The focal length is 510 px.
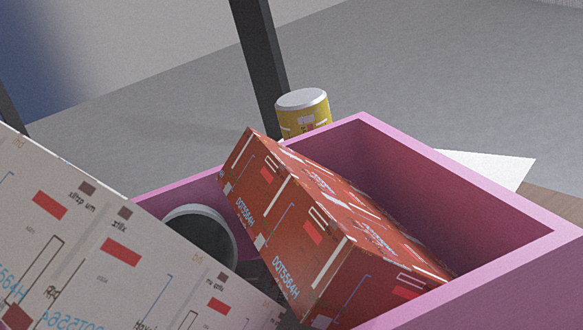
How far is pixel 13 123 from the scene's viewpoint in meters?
2.117

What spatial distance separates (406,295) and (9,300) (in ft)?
0.779

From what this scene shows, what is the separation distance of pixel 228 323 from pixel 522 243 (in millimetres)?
218

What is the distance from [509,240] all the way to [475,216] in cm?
3.8

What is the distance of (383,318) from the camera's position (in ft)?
0.971

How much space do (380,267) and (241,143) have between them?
21.2cm

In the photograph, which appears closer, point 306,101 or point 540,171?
point 306,101

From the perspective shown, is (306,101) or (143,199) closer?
(143,199)

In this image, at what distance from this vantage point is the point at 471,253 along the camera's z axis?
439 millimetres

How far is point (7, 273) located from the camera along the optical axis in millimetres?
202

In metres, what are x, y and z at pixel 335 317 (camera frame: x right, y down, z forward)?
(0.028, 0.096, 0.323)

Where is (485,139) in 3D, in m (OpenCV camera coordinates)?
(0.869, -0.116, 2.291)

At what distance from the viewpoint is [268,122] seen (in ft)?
9.121

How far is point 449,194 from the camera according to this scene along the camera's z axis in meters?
0.438

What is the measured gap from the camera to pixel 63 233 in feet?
0.662

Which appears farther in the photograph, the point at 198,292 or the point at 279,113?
the point at 279,113

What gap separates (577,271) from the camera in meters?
0.329

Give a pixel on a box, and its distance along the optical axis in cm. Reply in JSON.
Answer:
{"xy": [324, 237], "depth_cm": 33.0}
